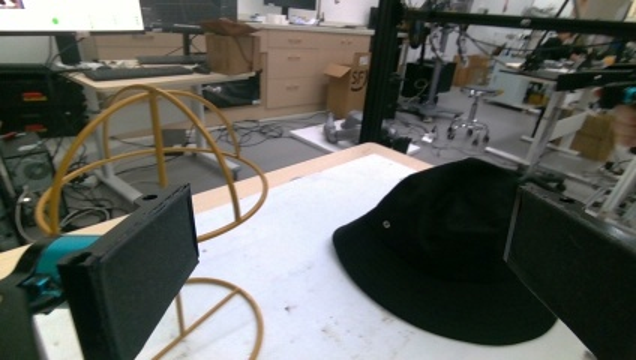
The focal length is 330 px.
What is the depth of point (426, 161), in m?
2.488
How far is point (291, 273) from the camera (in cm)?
43.4
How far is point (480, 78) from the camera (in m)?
4.096
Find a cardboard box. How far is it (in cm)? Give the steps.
Pixel: (233, 50)
Endpoints: (207, 54), (257, 54)
Size in pixels = 257 - 207 = 50 px
Actual size ~ 24.6 cm
Distance = focal length * actual size / size in pixels = 330 * 24.6 / 50 = 162.4 cm
